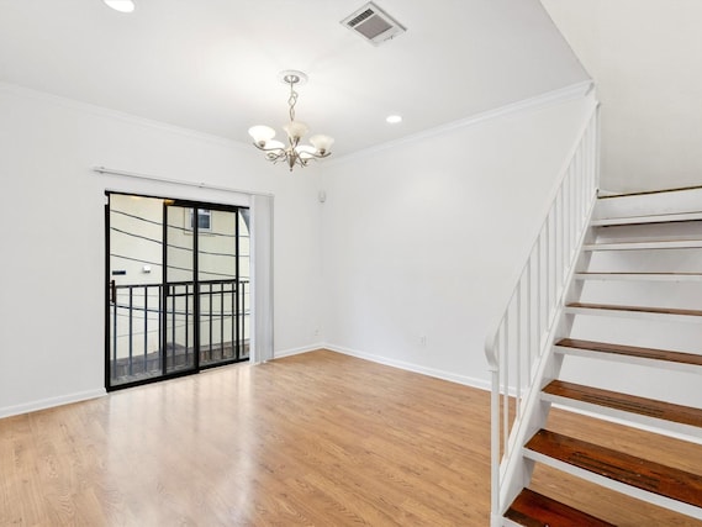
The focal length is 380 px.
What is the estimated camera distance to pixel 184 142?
13.6 feet

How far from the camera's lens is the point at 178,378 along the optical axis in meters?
4.16

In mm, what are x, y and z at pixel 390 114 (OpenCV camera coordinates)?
(389, -1486, 3743)

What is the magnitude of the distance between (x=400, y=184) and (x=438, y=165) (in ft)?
1.77

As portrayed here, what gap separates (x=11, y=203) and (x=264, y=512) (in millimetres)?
3229

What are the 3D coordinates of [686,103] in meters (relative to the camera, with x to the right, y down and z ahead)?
(2.32, -1.11, 2.64)

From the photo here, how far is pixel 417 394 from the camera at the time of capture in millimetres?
3690

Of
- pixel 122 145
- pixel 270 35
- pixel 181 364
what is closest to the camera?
pixel 270 35

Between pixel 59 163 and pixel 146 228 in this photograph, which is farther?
pixel 146 228

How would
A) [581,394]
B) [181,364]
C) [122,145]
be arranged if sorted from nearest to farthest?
[581,394], [122,145], [181,364]

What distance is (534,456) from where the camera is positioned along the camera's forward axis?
178 cm

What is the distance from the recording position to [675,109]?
270 centimetres

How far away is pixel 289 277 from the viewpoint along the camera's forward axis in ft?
17.0

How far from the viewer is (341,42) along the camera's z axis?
2.52m

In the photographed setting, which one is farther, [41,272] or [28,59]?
[41,272]

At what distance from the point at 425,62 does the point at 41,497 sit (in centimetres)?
368

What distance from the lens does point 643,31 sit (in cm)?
243

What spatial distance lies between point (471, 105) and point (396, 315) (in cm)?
244

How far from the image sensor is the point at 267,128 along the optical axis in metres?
2.71

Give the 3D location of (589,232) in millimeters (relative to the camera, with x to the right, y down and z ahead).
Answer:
(1613, -209, 2576)

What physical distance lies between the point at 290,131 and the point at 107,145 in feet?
6.74

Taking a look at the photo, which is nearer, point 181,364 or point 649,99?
point 649,99

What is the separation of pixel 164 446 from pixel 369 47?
3143 mm
